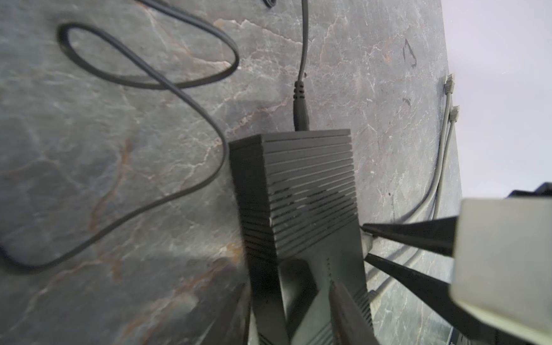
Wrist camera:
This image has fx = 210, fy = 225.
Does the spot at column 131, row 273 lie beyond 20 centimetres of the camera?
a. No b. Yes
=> a. No
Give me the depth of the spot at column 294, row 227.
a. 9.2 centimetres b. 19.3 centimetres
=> a. 9.2 centimetres
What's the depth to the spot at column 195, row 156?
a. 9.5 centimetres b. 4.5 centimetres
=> a. 9.5 centimetres
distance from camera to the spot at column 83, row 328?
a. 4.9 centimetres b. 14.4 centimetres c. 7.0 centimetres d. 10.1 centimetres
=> c. 7.0 centimetres
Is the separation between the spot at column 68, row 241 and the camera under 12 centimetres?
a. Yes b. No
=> a. Yes
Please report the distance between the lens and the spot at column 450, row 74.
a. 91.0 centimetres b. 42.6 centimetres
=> b. 42.6 centimetres
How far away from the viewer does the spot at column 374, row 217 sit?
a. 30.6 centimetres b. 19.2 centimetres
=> b. 19.2 centimetres
